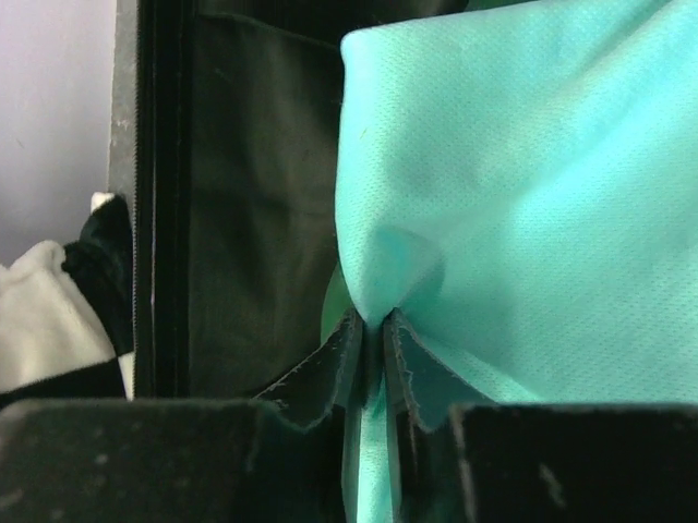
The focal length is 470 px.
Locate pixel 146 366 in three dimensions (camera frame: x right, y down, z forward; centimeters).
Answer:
(-8.9, 4.6, 21.3)

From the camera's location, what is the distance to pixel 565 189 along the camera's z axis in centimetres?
14.5

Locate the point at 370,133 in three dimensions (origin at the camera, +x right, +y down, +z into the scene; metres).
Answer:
(0.006, -0.037, 0.137)

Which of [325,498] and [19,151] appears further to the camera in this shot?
[19,151]

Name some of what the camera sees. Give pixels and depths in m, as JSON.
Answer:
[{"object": "turquoise cloth", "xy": [593, 196], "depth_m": 0.142}]

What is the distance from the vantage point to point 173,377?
0.723 ft

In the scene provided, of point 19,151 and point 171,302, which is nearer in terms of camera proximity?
point 171,302

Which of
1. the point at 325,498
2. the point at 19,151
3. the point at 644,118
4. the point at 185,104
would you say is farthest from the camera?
the point at 19,151

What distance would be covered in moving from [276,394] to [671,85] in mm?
140

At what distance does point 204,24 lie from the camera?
0.193 m

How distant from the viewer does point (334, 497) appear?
6.4cm

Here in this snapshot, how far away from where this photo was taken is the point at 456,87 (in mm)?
141

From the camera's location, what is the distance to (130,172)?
1.442ft

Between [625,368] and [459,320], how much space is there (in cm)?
5.1

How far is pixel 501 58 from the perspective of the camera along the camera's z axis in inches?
5.57

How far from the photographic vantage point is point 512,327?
150mm

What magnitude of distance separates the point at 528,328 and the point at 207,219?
0.468 feet

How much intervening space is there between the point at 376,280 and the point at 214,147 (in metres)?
0.112
